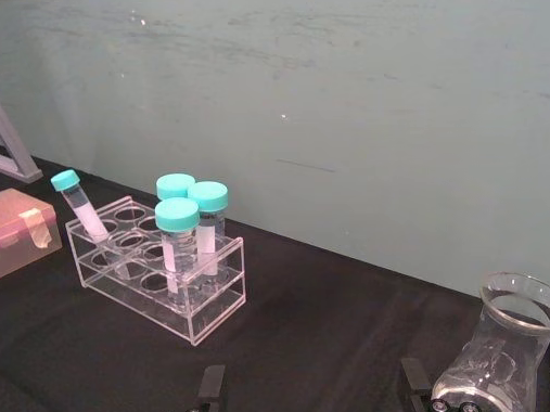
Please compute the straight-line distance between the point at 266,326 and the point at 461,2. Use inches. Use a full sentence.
The estimated distance from the point at 461,2 to the point at 266,326 is 19.3 inches.
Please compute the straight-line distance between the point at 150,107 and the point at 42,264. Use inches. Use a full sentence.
The estimated distance from the point at 42,264 to the point at 150,107 is 21.7 inches.
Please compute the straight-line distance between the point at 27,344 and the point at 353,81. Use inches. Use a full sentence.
The estimated distance from the point at 353,81 to the point at 27,344 is 22.3 inches.
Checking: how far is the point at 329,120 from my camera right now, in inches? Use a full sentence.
The point at 329,120 lies at roughly 29.3 inches from the camera.
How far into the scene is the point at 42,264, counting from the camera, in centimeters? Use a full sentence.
In this image, the depth of the point at 42,264 is roughly 47.9 centimeters.
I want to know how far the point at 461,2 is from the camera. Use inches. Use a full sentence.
Relative to the camera, the point at 461,2 sits at a depth of 22.3 inches.
